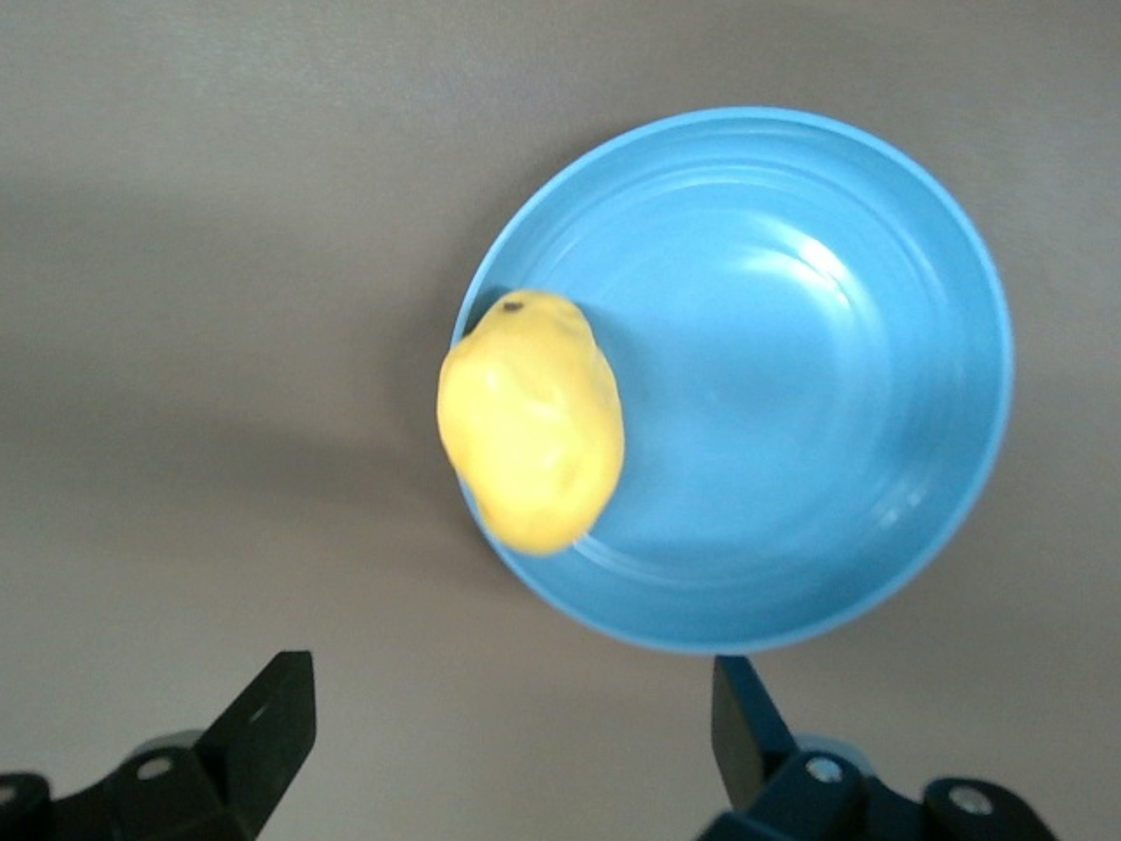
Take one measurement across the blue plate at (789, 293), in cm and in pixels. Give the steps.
Actual size ≈ 19.9 cm
Edges: (690, 115), (789, 642)
Apparent size = √((789 - 690)² + (642 - 115)²) = 536 px
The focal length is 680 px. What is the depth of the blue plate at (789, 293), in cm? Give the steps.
Distance from the camera = focal length × actual size / apparent size = 680 × 19.9 / 536 = 25.2 cm
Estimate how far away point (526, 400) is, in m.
0.200
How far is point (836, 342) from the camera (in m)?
0.257
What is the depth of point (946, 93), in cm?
23.4
